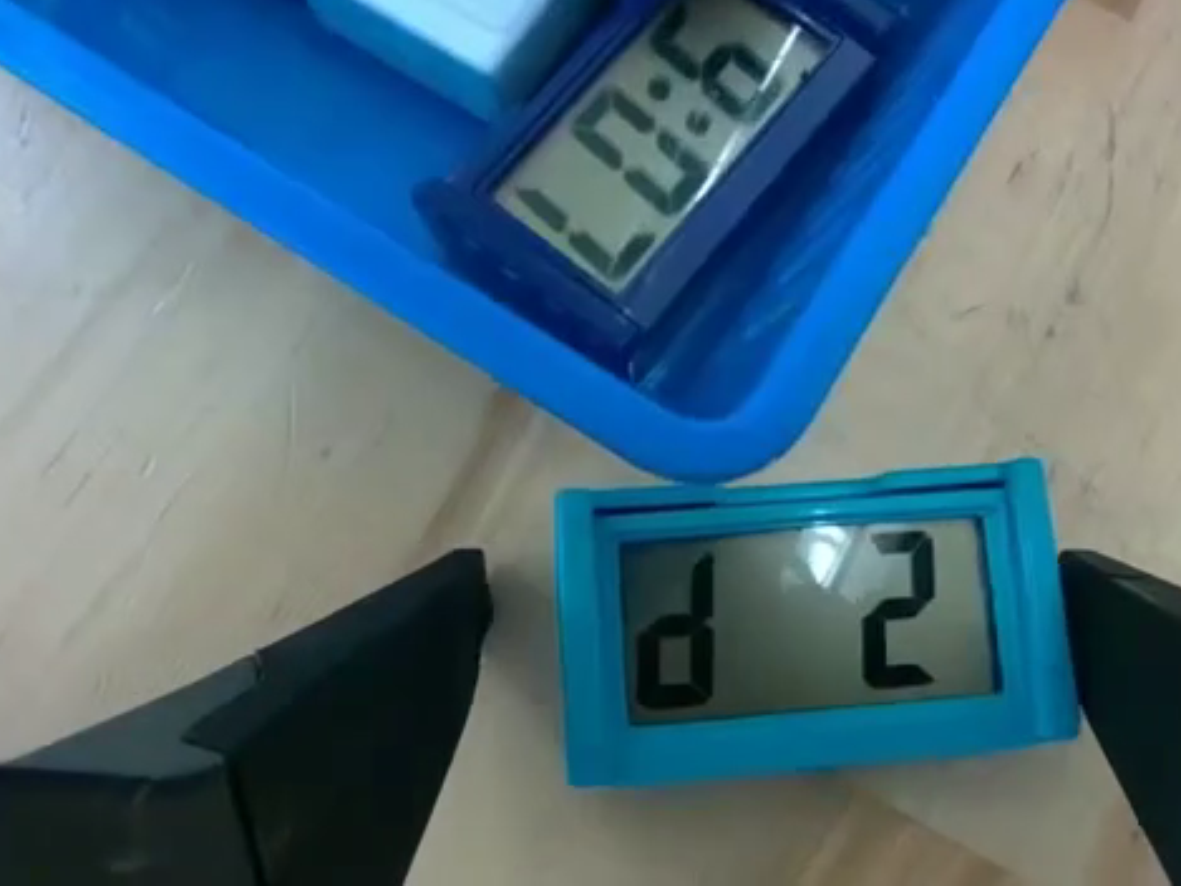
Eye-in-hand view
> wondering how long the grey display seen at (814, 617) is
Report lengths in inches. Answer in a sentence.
I make the grey display seen at (814, 617) about 1.8 in.
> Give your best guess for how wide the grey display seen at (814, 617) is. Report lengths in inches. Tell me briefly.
0.9 in wide.
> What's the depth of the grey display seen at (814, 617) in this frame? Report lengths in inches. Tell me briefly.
4.0 in or so.
